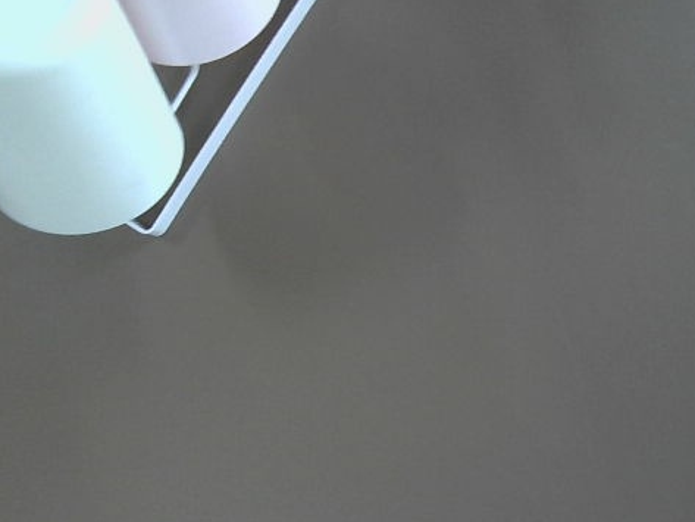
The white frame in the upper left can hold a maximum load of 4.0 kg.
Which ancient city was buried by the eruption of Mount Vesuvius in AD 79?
Pompeii was buried by the eruption of Mount Vesuvius in AD 79.
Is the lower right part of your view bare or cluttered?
It is bare, with only the plain surface showing.
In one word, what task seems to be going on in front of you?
Unclear
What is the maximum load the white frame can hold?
4.0 kg
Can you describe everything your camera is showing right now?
I see a mostly plain grey-brown surface. In the upper left are two pale, rounded, cup-like objects, one slightly minty and one slightly pinkish, both cut off by the edge of the view. Beside them is a thin white bar or frame with a bent corner.
distance from camera to the surface at (288, 155)? Round it.
I'd say 0.36 metres.
